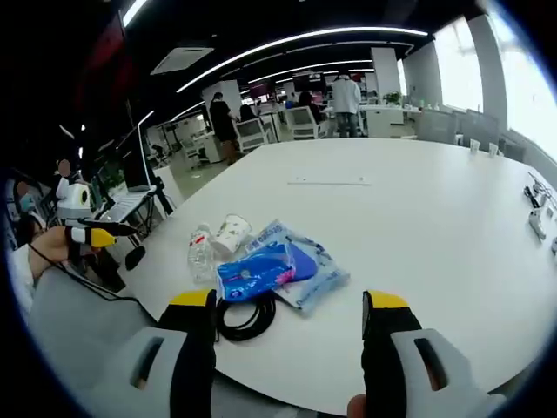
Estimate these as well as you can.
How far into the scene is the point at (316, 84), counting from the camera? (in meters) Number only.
2.752

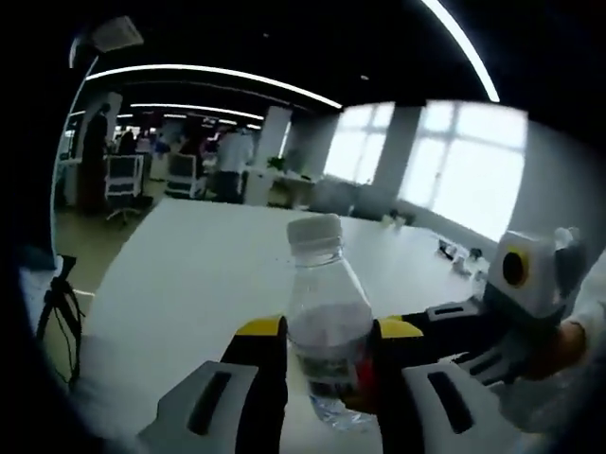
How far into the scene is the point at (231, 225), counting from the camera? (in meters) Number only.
0.717

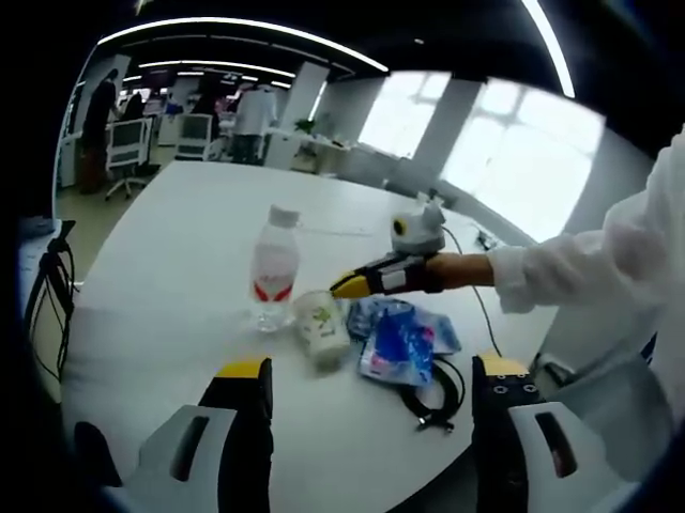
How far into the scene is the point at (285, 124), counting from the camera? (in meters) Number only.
4.537

